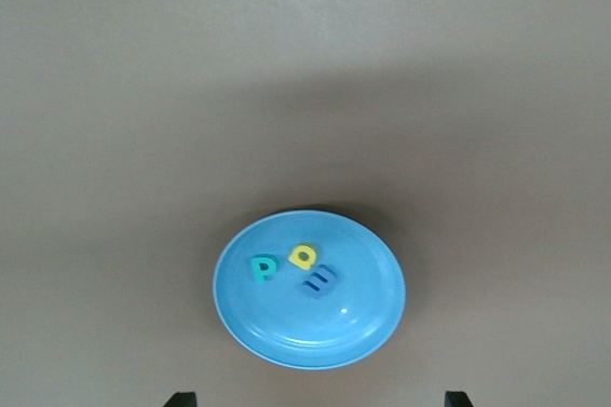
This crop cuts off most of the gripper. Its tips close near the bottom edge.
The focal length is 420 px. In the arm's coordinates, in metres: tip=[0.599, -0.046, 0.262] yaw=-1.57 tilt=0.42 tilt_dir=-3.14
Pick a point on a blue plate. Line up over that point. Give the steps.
Blue plate: at (310, 286)
Where the gripper would land: (335, 171)
Offset right in the image ≈ -0.030 m
Offset up in the image ≈ -0.121 m
Image right, in the arm's axes = (cos(yaw), sin(yaw)) = (cos(-1.57), sin(-1.57)) = (0.001, -1.000)
Image up, in the arm's axes = (-sin(yaw), cos(yaw)) = (1.000, 0.001)
Move = offset right × image right + offset up × image up = -0.030 × (0.001, -1.000) + (-0.121) × (1.000, 0.001) = (-0.121, 0.030) m
Target = tip + move = (0.599, -0.046) + (-0.121, 0.030) = (0.478, -0.016) m
Distance to move = √((-0.121)² + 0.030²) = 0.125 m
Lined up already (within 0.02 m)? 0.125 ≥ 0.02, so no
